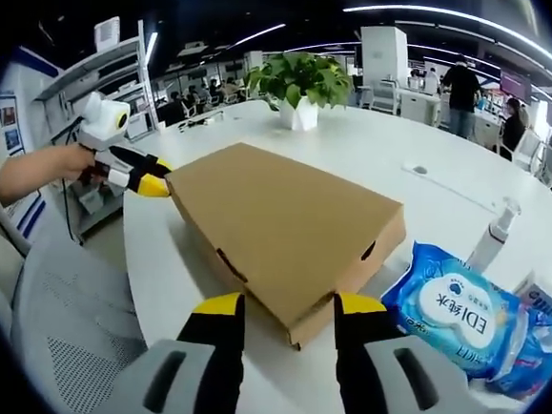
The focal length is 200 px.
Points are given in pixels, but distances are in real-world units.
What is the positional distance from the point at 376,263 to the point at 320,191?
0.264 feet

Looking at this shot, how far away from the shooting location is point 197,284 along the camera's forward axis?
0.757ft

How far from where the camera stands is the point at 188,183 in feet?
0.773

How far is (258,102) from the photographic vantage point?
58.77 inches

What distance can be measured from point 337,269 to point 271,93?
65.0cm

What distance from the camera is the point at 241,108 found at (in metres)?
1.354

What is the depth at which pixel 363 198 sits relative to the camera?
163 mm

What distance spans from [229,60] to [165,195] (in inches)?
277.12

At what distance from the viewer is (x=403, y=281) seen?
0.156 m

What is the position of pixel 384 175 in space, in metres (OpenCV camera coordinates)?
(0.232, -0.069, 0.381)

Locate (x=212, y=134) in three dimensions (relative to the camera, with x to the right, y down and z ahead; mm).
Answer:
(-288, -324, 824)

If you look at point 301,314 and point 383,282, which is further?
point 383,282

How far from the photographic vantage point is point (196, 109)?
466.8 centimetres

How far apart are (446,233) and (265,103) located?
1.483 metres

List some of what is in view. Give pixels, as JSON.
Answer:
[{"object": "clear spray bottle", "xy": [490, 242]}]

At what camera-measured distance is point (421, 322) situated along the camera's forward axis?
0.122 meters

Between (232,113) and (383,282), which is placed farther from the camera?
(232,113)
